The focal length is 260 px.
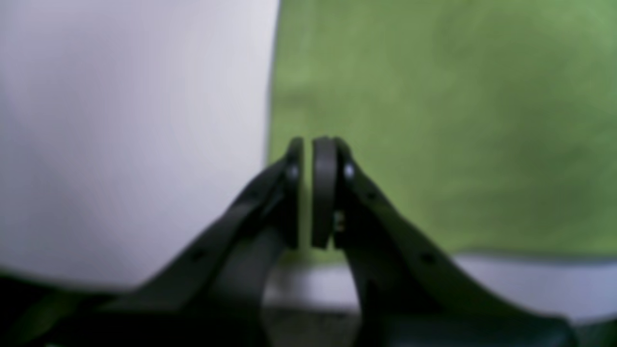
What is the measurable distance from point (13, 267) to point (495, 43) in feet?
0.97

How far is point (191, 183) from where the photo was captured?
142 mm

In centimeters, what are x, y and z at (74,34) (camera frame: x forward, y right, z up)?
(13.0, -12.1, 7.2)

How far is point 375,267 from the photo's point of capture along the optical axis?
0.08m

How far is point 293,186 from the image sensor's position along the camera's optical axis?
95 millimetres

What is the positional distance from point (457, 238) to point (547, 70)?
4.61 inches

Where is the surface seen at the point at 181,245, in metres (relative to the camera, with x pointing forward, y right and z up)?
(0.145, -0.074, -0.038)

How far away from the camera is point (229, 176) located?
0.14 meters

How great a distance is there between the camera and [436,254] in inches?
2.53

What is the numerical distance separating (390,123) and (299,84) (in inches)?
2.19

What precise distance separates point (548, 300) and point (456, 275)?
0.19m

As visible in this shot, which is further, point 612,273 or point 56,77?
point 612,273

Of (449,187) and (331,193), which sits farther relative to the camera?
(449,187)

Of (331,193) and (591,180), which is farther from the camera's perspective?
(591,180)

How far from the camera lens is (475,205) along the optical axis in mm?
159

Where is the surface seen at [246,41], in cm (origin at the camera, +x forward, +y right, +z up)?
(14.0, -3.6, 7.3)

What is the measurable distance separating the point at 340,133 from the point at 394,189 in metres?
0.04

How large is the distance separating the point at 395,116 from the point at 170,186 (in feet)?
0.42

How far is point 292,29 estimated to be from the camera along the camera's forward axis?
0.14 meters

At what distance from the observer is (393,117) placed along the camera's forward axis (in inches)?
5.87

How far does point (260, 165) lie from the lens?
0.14 metres
